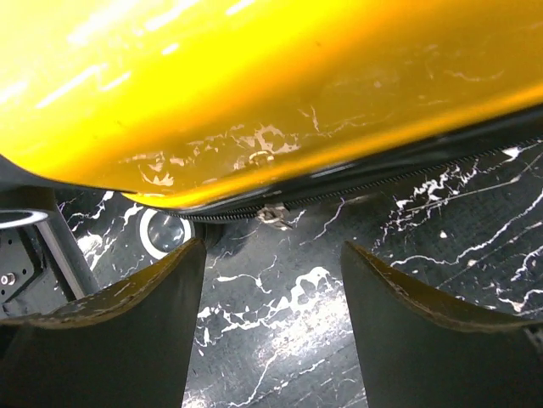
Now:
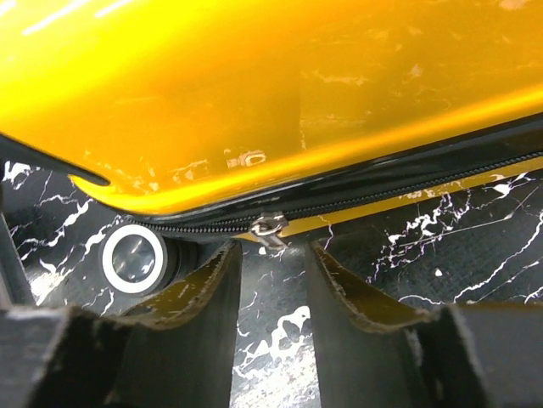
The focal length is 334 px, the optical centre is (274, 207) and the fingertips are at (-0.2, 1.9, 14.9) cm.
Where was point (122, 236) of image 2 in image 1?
[154, 212]
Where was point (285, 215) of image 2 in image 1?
[286, 206]
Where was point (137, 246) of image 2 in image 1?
[168, 220]
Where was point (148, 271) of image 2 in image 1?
[179, 242]
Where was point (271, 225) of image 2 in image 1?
[275, 214]
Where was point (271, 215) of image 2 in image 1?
[274, 206]
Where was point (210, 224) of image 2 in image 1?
[223, 213]
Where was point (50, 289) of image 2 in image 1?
[99, 256]
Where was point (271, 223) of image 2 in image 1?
[274, 212]
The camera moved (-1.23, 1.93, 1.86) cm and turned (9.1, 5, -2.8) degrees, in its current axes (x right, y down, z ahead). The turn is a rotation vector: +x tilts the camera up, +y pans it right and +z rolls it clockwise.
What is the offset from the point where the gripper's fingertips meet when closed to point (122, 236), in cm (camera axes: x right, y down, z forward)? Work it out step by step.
Match in image 1: (154, 212)
Lens distortion: small
Corrected for the turn = (154, 212) rotated by (-9.1, -5, 2.8) degrees = (116, 260)
Disparity in y = 260 - 236 = 24 px
Pixels from centre = 260 - 207 = 53 px
Depth = (focal length · move down - pixels from centre · move ahead) / disparity = (334 · 1.93 - 53 · 1.86) / 24 = (644.62 - 98.58) / 24 = 546.04 / 24 = 22.8 cm
Right of the camera = (x - centre x) · depth / focal length = (122 - 274) · 22.8 / 334 = -10.4 cm
Down from the camera = (y - centre y) · depth / focal length = (236 - 207) · 22.8 / 334 = 2.0 cm
Offset = (right, down, depth) - fingertips = (-10.4, 2.0, 22.8) - (-0.2, 1.9, 14.9) = (-10.2, 0.1, 7.9) cm
Between the fingers? no
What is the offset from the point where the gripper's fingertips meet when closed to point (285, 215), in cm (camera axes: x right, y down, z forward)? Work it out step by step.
Match in image 1: (286, 206)
Lens distortion: small
Corrected for the turn = (286, 206) rotated by (-9.1, -5, 2.8) degrees = (255, 259)
Disparity in y = 259 - 215 = 44 px
Pixels from centre = 259 - 207 = 52 px
Depth = (focal length · move down - pixels from centre · move ahead) / disparity = (334 · 1.93 - 52 · 1.86) / 44 = (644.62 - 96.72) / 44 = 547.9 / 44 = 12.5 cm
Right of the camera = (x - centre x) · depth / focal length = (285 - 274) · 12.5 / 334 = 0.4 cm
Down from the camera = (y - centre y) · depth / focal length = (215 - 207) · 12.5 / 334 = 0.3 cm
Offset = (right, down, depth) - fingertips = (0.4, 0.3, 12.5) - (-0.2, 1.9, 14.9) = (0.6, -1.6, -2.4) cm
Between the fingers? no
